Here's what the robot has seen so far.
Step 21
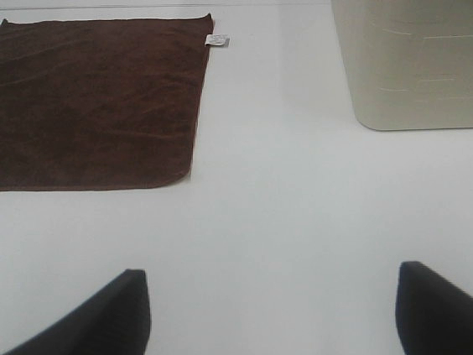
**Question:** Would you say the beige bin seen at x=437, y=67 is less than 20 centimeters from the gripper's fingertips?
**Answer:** No.

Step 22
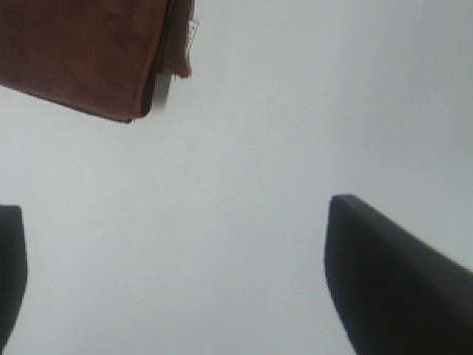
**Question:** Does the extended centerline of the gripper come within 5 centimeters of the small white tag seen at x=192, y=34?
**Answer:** Yes.

